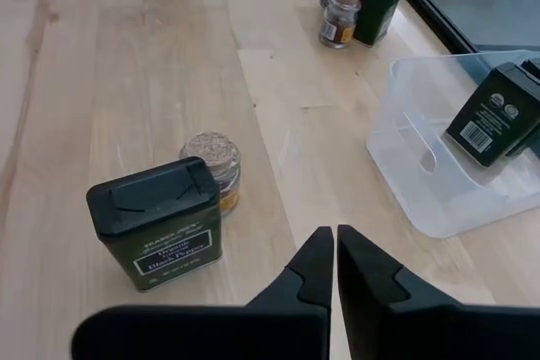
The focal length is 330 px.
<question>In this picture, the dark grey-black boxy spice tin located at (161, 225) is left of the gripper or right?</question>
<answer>left</answer>
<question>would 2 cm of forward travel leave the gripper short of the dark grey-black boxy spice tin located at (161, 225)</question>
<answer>Yes</answer>
